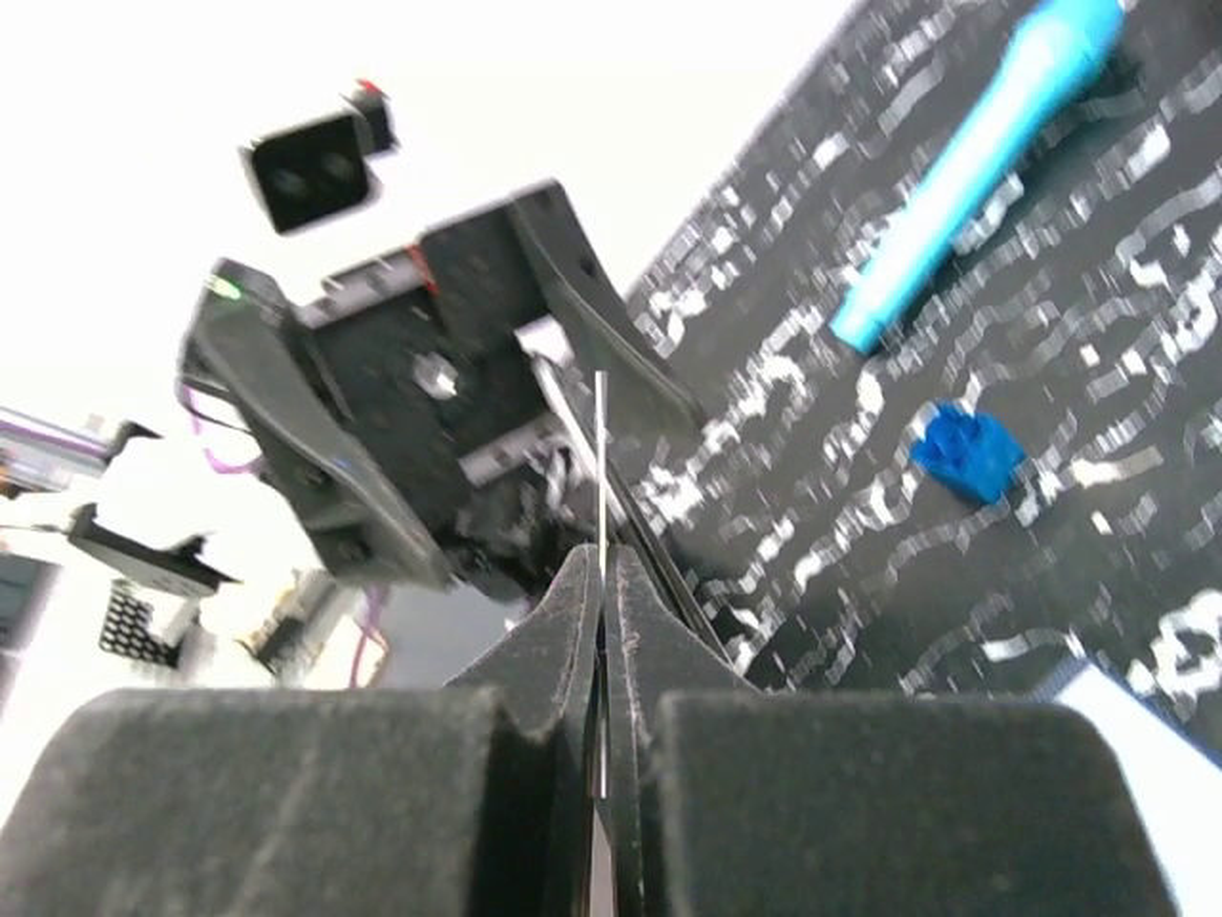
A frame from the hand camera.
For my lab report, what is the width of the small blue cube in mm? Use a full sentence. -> Width-wise, the small blue cube comes in at 49 millimetres.
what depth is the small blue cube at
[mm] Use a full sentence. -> In this image, the depth of the small blue cube is roughly 355 millimetres.
